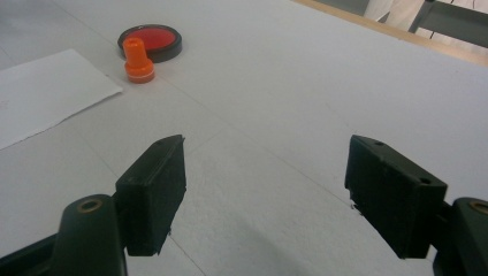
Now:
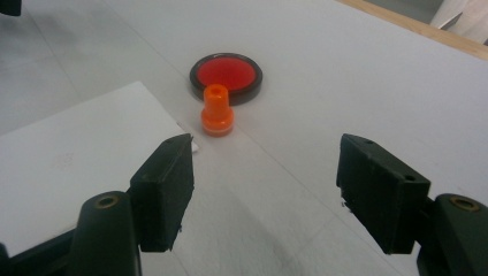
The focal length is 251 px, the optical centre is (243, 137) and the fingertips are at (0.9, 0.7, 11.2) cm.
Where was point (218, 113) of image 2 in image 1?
[137, 60]
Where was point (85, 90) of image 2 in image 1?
[20, 57]
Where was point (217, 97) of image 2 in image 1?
[134, 45]
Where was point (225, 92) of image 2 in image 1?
[140, 42]
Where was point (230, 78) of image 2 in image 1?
[153, 41]
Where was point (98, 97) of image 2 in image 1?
[32, 61]
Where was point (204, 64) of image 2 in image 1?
[130, 33]
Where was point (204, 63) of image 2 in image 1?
[130, 33]
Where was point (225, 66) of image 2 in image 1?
[148, 33]
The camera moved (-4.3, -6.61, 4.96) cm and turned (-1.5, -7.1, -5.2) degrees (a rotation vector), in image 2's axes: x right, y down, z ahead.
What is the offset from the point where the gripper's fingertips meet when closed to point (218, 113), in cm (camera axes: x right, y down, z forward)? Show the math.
Match in image 1: (137, 60)
Lens distortion: small
With the camera's turn undone = (137, 60) rotated by (1.5, 7.1, 5.2) degrees = (179, 48)
Parallax in y = 48 − 113 = -65 px
Pixels from centre = 48 − 137 = -89 px
Depth = (focal length × move down − pixels from centre × move ahead) ÷ parallax = (251 × (-6.61) − (-89) × 4.96) ÷ (-65) = (-1659.11 − (-441.44)) ÷ (-65) = -1217.67 ÷ (-65) = 18.7 cm
Right of the camera = (x − centre x) × depth ÷ focal length = (218 − 243) × 18.7 ÷ 251 = -1.9 cm
Down from the camera = (y − centre y) × depth ÷ focal length = (113 − 137) × 18.7 ÷ 251 = -1.8 cm
Offset = (right, down, depth) − fingertips = (-1.9, -1.8, 18.7) − (0.9, 0.7, 11.2) = (-2.8, -2.5, 7.5) cm
Would the fingertips close on that exact spot? no
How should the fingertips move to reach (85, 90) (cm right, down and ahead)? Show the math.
Match in image 1: (20, 57)
Lens distortion: small
With the camera's turn undone = (20, 57) rotated by (1.5, 7.1, 5.2) degrees = (76, 40)
Parallax in y = 40 − 90 = -50 px
Pixels from centre = 40 − 137 = -97 px
Depth = (focal length × move down − pixels from centre × move ahead) ÷ parallax = (251 × (-6.61) − (-97) × 4.96) ÷ (-50) = (-1659.11 − (-481.12)) ÷ (-50) = -1177.99 ÷ (-50) = 23.6 cm
Right of the camera ≈ -15.0 cm
Down from the camera ≈ -4.5 cm
Offset = (right, down, depth) − fingertips = (-15.0, -4.5, 23.6) − (0.9, 0.7, 11.2) = (-15.9, -5.2, 12.4) cm
Would the fingertips close on that exact spot? no
